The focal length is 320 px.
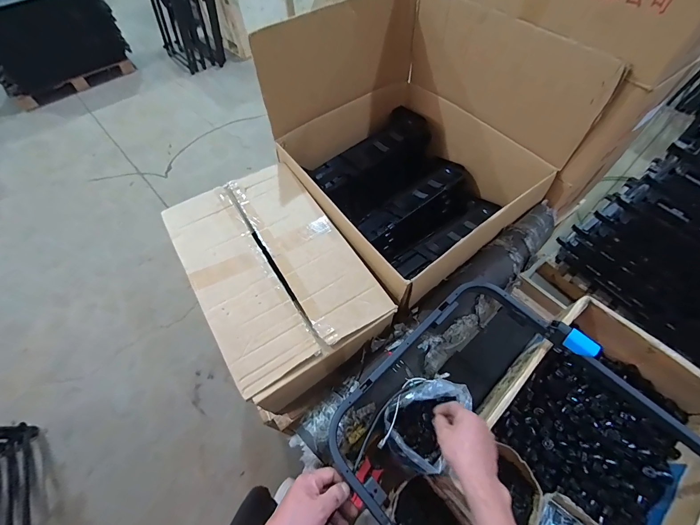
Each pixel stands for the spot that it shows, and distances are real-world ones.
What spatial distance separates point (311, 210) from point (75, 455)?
149.5 centimetres

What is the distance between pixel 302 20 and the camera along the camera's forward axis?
2.395 feet

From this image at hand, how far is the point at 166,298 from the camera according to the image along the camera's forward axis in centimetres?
173.5

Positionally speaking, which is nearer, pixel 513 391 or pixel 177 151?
pixel 513 391

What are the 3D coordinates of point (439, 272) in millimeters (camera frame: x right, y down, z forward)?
(210, 22, 738)

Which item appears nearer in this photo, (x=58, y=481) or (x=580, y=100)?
(x=580, y=100)

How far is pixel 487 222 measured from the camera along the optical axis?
730 mm

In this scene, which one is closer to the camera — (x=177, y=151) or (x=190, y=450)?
(x=190, y=450)

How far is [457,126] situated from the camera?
1.040 meters

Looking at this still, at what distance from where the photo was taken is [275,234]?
2.512 feet

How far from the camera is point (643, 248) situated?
1489mm

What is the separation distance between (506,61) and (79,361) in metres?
2.232

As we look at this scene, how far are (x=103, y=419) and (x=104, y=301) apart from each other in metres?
0.651

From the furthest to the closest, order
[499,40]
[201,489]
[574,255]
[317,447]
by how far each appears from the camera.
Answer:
[574,255]
[201,489]
[499,40]
[317,447]

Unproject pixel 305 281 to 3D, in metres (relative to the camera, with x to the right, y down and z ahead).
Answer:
(-0.099, 0.043, 0.702)

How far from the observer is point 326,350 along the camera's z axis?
61.3 centimetres

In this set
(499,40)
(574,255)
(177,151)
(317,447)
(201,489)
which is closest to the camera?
(317,447)

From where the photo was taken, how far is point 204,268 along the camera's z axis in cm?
71.0

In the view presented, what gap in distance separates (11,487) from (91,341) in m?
0.632

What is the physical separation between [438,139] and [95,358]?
1.953 m

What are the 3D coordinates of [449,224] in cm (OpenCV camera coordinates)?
(30.8, -11.8, 98.1)

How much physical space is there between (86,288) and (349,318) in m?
1.822

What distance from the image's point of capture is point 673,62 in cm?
56.8
